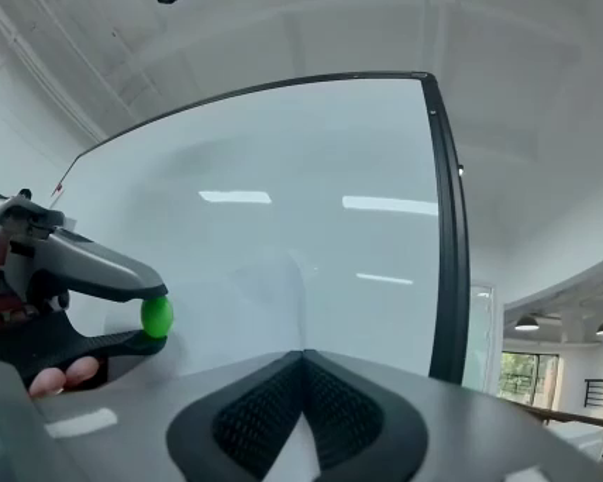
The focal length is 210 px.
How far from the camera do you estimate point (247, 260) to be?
0.159 m

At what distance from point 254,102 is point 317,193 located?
208 mm

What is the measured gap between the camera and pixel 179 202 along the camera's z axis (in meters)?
0.214

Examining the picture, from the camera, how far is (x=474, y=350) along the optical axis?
2.174 m

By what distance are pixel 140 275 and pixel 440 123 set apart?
0.270 m

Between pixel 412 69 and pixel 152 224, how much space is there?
2.346 meters

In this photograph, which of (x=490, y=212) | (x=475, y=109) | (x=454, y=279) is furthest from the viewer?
(x=490, y=212)

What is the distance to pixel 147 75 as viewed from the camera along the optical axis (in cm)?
196.7

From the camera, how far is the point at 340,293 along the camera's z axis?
0.443 ft

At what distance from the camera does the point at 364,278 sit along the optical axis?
131mm

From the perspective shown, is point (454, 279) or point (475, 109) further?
point (475, 109)

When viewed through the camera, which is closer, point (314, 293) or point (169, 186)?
point (314, 293)

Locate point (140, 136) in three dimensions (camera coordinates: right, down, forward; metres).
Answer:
(-0.346, -0.225, 0.366)

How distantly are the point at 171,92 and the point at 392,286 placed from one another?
3.440 meters

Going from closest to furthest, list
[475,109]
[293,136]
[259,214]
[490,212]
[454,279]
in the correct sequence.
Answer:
[454,279] → [259,214] → [293,136] → [475,109] → [490,212]

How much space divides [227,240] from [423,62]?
2332 millimetres

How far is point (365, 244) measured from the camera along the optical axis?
141mm

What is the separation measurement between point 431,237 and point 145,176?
0.360 m

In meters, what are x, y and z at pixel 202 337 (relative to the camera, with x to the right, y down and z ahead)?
(-0.075, 0.073, 0.145)

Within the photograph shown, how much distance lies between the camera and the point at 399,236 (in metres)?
0.137

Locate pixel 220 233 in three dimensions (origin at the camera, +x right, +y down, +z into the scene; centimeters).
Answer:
(-7.0, -0.7, 17.7)

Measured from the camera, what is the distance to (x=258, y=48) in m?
1.668

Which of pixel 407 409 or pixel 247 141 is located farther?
pixel 247 141
